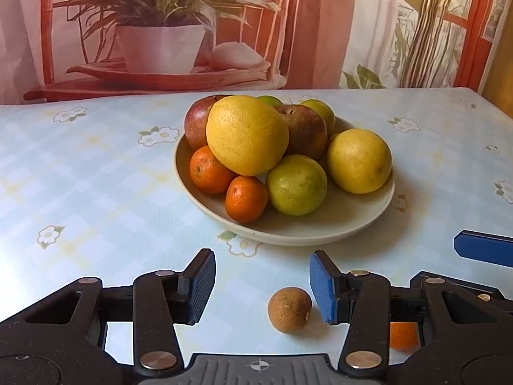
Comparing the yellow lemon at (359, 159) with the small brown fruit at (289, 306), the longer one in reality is the yellow lemon.
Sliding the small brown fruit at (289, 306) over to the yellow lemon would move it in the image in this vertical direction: up.
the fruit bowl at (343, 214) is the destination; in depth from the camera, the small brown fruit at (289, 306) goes farther
